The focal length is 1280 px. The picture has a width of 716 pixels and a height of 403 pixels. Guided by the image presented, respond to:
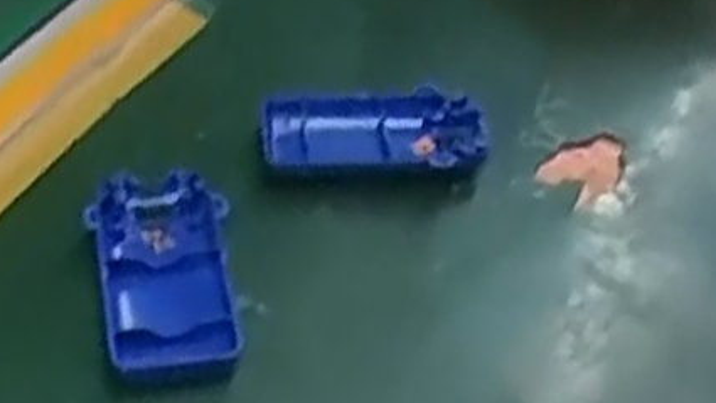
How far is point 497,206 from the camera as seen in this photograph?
547 mm

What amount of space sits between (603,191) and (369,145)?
0.105 metres

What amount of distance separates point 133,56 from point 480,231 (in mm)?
178

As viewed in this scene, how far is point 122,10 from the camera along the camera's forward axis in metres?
0.594

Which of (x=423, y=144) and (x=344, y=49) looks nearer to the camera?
(x=423, y=144)

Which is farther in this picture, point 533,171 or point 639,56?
point 639,56

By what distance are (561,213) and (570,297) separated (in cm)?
5.4

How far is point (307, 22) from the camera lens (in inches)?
24.88

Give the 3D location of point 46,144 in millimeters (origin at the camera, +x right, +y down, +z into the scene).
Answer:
(-129, -24, 538)

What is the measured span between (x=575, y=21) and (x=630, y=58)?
0.130ft

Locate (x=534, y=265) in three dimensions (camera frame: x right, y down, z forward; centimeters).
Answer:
(7.2, 2.6, 52.1)

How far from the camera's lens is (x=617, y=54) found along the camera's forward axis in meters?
0.736

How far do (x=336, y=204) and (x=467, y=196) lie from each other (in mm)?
58

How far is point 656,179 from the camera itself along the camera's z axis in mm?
564

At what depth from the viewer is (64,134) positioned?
1.783ft

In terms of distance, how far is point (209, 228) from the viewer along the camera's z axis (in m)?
0.492

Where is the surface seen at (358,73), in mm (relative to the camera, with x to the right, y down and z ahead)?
(0, -65, 648)

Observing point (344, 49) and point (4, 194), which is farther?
point (344, 49)

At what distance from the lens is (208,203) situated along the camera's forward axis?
19.68 inches

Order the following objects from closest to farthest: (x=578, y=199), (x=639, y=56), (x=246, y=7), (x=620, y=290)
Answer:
1. (x=620, y=290)
2. (x=578, y=199)
3. (x=246, y=7)
4. (x=639, y=56)

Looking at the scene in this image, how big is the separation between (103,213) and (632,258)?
0.691ft

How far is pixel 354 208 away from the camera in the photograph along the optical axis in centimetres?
53.5

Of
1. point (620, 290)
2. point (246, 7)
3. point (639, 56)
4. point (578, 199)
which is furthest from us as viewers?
point (639, 56)
